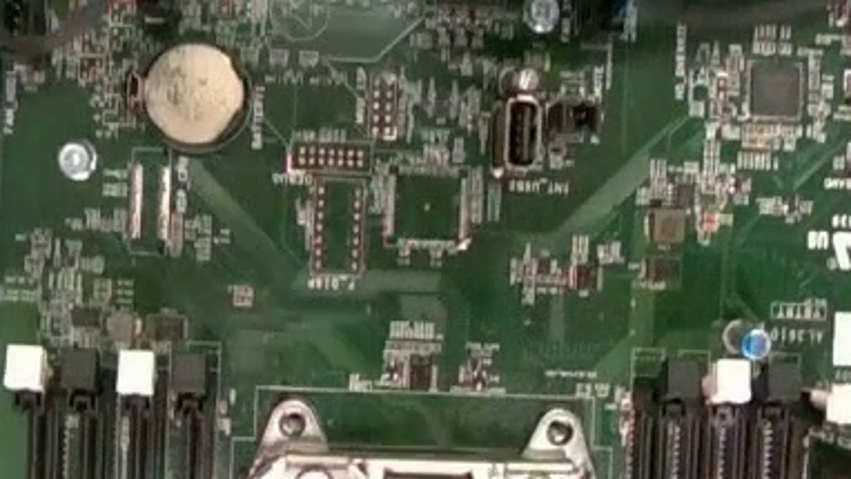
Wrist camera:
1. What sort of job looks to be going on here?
Inspecting or servicing a motherboard
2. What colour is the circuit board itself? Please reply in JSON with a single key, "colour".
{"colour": "green"}
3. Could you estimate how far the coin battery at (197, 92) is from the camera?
176mm
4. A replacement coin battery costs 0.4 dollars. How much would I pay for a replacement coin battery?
A replacement coin battery would cost 0.4 dollars.
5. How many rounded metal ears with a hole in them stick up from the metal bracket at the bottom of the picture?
There are two rounded metal ears on the bracket.
